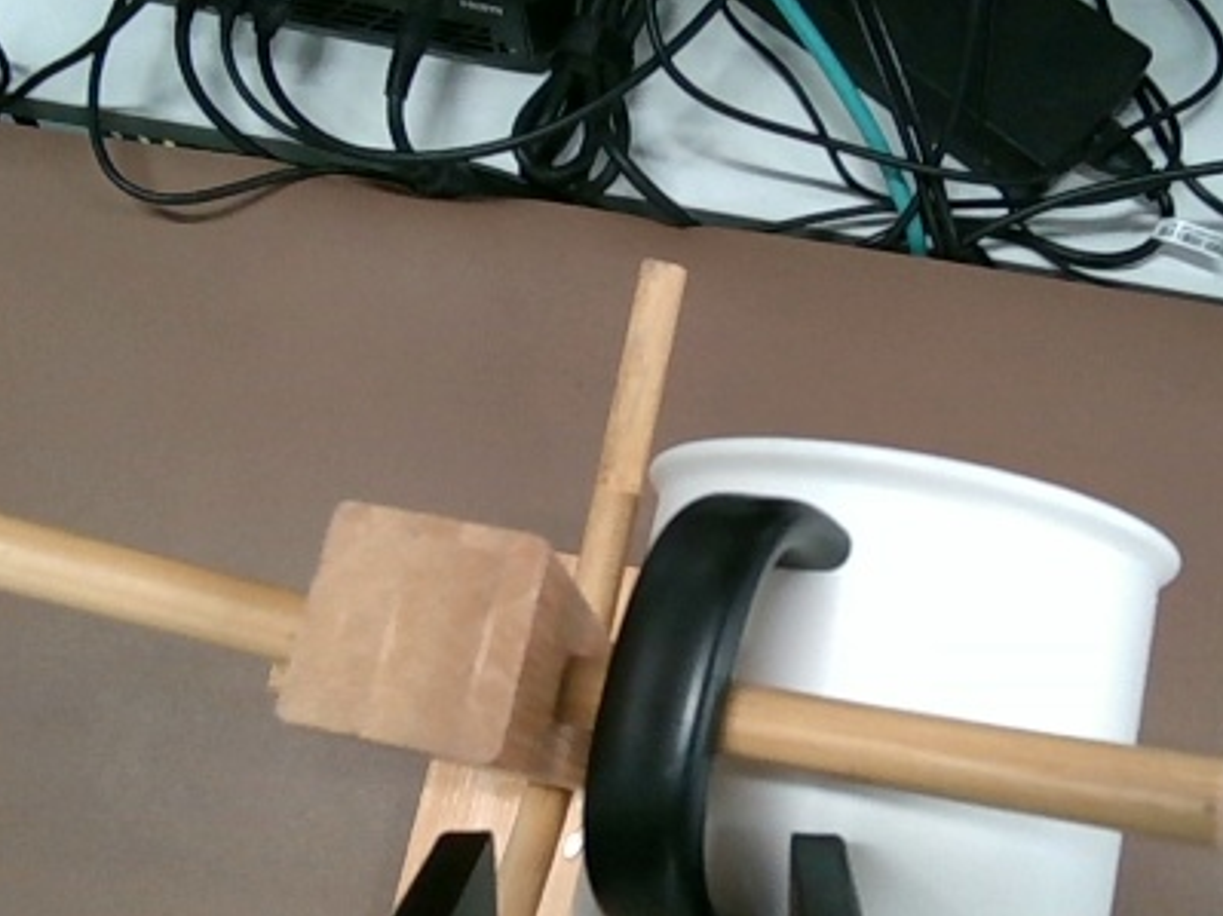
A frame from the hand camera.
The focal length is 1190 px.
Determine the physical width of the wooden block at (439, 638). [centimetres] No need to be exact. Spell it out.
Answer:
Three centimetres.
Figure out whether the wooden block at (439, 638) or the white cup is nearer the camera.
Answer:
The wooden block.
